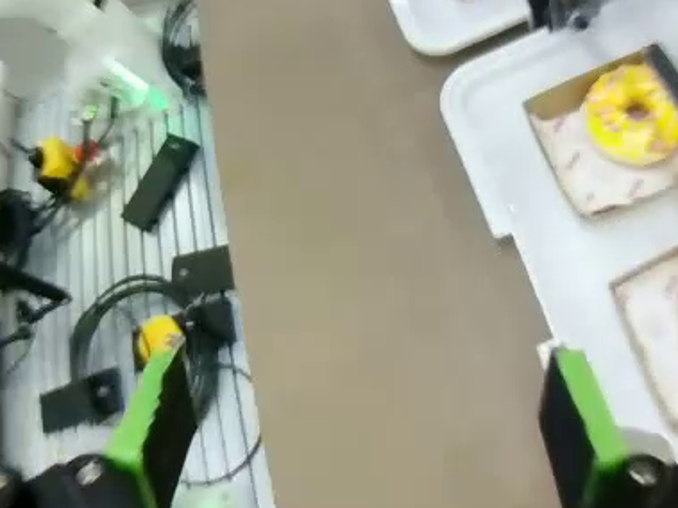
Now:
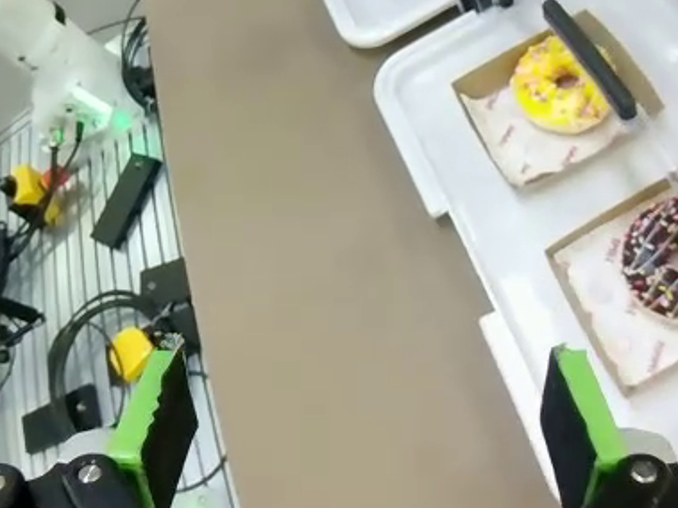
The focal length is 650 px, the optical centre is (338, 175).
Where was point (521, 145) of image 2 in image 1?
[588, 173]
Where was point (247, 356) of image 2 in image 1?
[294, 362]
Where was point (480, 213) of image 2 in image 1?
[544, 239]
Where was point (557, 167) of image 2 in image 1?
[623, 200]
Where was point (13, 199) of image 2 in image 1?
[41, 171]
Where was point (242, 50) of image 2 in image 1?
[298, 44]
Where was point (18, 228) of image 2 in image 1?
[44, 200]
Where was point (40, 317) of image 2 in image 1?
[65, 297]
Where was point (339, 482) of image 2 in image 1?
[383, 495]
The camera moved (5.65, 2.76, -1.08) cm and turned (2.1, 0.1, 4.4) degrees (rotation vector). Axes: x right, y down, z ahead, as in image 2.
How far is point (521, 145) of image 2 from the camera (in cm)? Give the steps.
In image 1: (588, 173)
Lens distortion: too large to triangulate
Depth by eye ≈ 54.7 cm
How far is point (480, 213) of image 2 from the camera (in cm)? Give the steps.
In image 1: (544, 239)
Lens distortion: too large to triangulate
Depth by eye ≈ 53.7 cm
